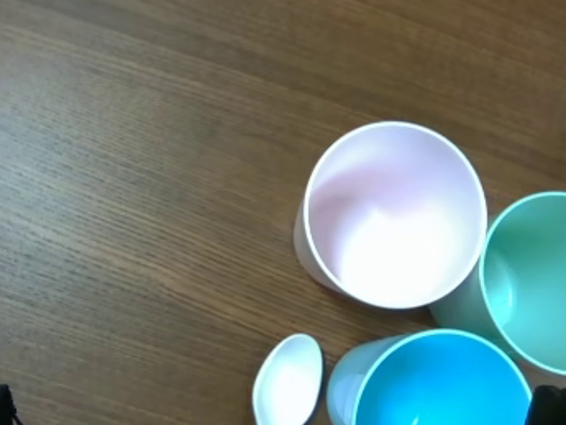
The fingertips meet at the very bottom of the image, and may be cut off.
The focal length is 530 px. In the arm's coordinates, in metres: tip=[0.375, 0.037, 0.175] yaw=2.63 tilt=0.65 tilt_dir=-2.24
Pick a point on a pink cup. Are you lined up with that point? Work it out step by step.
Pink cup: pixel (391, 227)
Going straight down, the gripper lands at: (227, 352)
Offset right in the image ≈ 0.086 m
Offset up in the image ≈ 0.067 m
Image right, in the arm's axes = (cos(yaw), sin(yaw)) = (cos(2.63), sin(2.63)) = (-0.872, 0.490)
Image up, in the arm's axes = (-sin(yaw), cos(yaw)) = (-0.490, -0.872)
Move = offset right * image right + offset up * image up = 0.086 * (-0.872, 0.490) + 0.067 * (-0.490, -0.872) = (-0.108, -0.016) m
New position = tip + move = (0.375, 0.037) + (-0.108, -0.016) = (0.267, 0.021) m
Length of the move = sqrt((-0.108)^2 + (-0.016)^2) = 0.109 m
Lined up (within 0.02 m)? 0.109 >= 0.02, so no
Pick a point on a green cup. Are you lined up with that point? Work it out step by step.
Green cup: pixel (552, 297)
Going straight down, the gripper lands at: (227, 352)
Offset right in the image ≈ 0.161 m
Offset up in the image ≈ 0.028 m
Image right, in the arm's axes = (cos(yaw), sin(yaw)) = (cos(2.63), sin(2.63)) = (-0.872, 0.490)
Image up, in the arm's axes = (-sin(yaw), cos(yaw)) = (-0.490, -0.872)
Move = offset right * image right + offset up * image up = 0.161 * (-0.872, 0.490) + 0.028 * (-0.490, -0.872) = (-0.154, 0.054) m
New position = tip + move = (0.375, 0.037) + (-0.154, 0.054) = (0.221, 0.091) m
Length of the move = sqrt((-0.154)^2 + 0.054^2) = 0.163 m
Lined up (within 0.02 m)? 0.163 >= 0.02, so no
